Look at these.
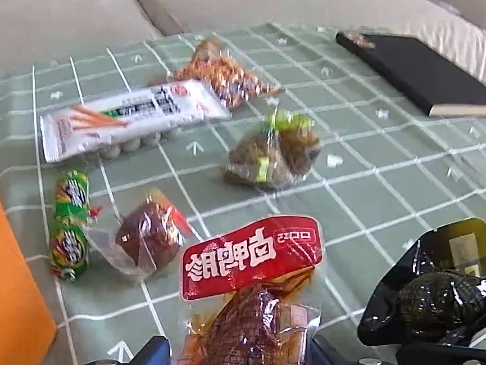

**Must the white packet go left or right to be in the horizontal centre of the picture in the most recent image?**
right

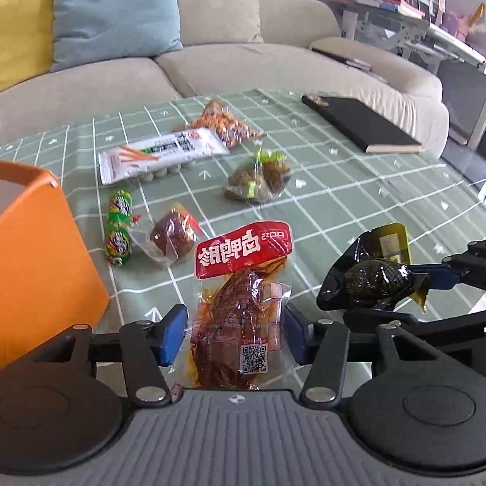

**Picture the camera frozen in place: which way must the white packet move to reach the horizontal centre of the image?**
right

